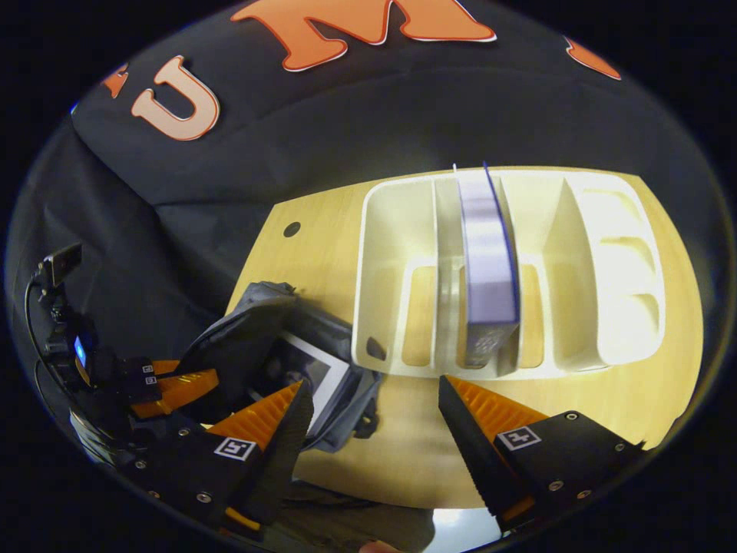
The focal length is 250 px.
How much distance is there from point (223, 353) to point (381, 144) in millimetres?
512

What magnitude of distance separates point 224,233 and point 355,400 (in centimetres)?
83.8

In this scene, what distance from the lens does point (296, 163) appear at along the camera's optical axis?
0.530m

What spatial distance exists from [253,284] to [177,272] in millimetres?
543

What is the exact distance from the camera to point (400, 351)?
360 millimetres

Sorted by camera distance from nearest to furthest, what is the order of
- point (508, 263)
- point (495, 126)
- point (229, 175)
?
point (508, 263) < point (495, 126) < point (229, 175)

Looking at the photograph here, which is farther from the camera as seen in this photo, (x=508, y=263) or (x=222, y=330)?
(x=222, y=330)

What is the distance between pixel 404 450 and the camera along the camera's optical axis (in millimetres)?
266

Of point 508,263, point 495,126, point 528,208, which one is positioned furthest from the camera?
point 495,126

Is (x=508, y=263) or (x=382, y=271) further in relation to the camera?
(x=382, y=271)

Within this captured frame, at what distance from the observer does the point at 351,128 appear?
41.8 cm

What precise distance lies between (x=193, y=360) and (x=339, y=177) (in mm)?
559

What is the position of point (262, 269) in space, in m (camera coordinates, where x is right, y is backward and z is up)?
(-0.276, -0.599, 0.021)

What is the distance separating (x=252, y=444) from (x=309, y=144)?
580mm

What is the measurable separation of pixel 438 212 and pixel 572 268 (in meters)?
0.193

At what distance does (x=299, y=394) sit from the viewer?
0.123 m

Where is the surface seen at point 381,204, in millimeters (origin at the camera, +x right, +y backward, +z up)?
(18, -306, 105)

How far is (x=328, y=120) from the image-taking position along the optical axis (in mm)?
395

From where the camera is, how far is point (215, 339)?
0.712ft

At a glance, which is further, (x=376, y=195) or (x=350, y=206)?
(x=350, y=206)

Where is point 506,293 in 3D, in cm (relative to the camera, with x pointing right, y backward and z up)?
(8.3, -13.2, -1.1)

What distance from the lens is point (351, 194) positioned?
2.010ft

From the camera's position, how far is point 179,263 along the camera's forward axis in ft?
2.470
